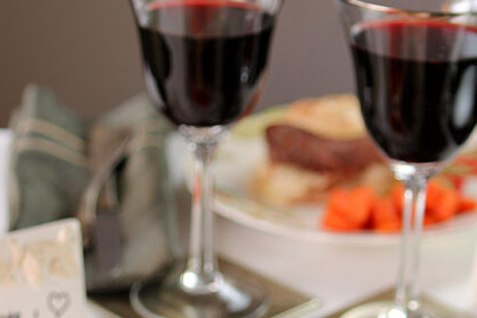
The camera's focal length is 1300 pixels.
Operator: The wine glass stem at column 201, row 221: how long? Use cm. A rough figure will do. Just the number.
Robot: 9
Operator: Grasp planning: width of the green cloth napkin at column 72, row 171? Use cm. A rough figure will do. Just the number.
Robot: 11
Operator: Hey, how wide's the sliced carrot at column 353, row 205? Use cm. A rough figure will do. Just the number.
Robot: 2
Operator: Report the point-to-point distance between the sliced carrot at column 353, row 205 and the wine glass base at column 199, row 304. Use cm. A rough figure will do. Just the number.
Robot: 12
